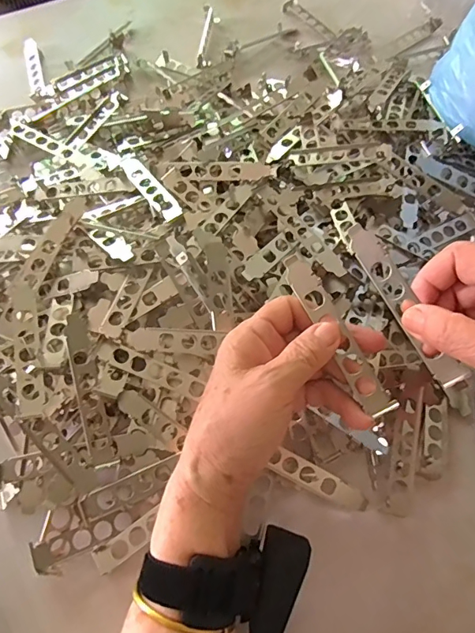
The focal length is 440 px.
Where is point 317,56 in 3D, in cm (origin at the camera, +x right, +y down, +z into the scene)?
(10.1, -32.7, 55.4)

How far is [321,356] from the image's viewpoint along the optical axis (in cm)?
28.2

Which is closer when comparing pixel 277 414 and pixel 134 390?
pixel 277 414

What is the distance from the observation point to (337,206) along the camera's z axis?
0.429 meters

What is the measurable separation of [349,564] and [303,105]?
18.01 inches

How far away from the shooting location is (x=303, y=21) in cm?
60.5

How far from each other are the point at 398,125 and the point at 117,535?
1.576 ft

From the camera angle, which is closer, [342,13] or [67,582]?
[67,582]

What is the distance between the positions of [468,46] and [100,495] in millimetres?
538

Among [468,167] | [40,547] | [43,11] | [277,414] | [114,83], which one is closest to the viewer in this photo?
[277,414]

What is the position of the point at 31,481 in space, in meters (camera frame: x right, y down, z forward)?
(-0.160, 0.128, 0.343)

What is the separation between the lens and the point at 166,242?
0.365 meters

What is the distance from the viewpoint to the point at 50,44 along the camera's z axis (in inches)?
23.30

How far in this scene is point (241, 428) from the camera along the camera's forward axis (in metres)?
0.258

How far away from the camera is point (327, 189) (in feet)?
1.442

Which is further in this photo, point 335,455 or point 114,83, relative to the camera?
point 114,83

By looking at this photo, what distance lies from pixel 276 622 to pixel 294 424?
0.133m

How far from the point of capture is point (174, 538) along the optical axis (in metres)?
0.260

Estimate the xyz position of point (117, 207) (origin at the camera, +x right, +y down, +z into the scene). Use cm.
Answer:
(-11.8, -10.6, 43.1)

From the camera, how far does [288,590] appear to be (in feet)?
0.927

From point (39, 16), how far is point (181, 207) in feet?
1.425

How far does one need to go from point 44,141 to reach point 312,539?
483 mm

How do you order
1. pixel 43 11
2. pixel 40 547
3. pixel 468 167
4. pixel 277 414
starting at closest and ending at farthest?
pixel 277 414, pixel 40 547, pixel 468 167, pixel 43 11
